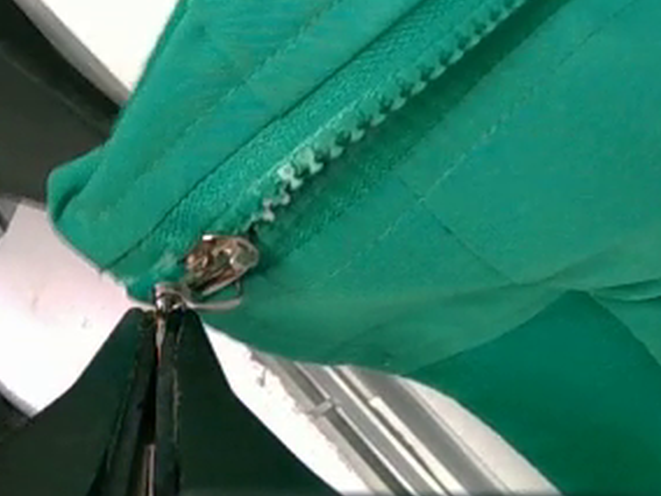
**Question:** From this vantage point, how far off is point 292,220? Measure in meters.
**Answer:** Somewhere near 0.148m.

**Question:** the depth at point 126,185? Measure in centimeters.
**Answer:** Maybe 14.1cm.

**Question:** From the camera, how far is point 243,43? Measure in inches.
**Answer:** 5.7in.

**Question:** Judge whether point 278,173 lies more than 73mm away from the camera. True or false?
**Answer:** true

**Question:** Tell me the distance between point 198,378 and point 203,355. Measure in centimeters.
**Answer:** Close to 1.1cm.

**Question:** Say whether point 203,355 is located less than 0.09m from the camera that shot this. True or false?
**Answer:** false

